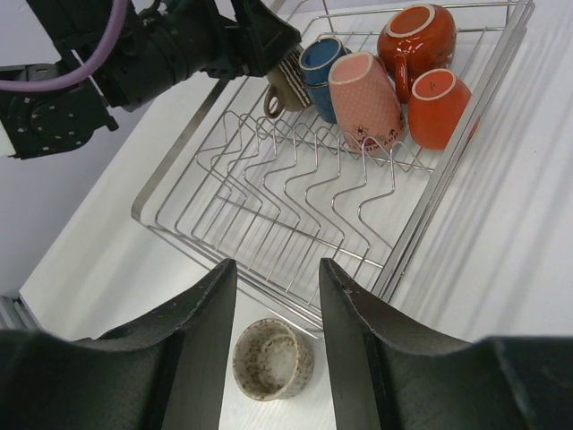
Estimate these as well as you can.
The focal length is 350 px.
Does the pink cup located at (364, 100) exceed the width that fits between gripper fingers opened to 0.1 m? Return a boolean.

false

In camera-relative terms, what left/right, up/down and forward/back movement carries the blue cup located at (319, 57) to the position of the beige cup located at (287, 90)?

0.034 m to the left; 0.010 m down; 0.070 m forward

